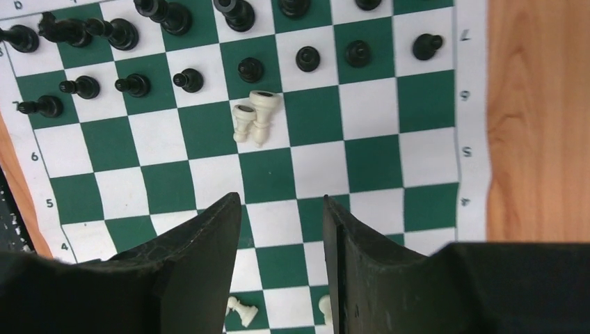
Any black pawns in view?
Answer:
yes
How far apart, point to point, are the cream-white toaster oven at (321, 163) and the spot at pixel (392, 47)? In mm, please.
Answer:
can't see any cream-white toaster oven
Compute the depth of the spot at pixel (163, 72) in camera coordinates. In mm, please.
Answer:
roughly 200mm
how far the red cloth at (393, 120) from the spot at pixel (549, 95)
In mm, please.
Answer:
not in view
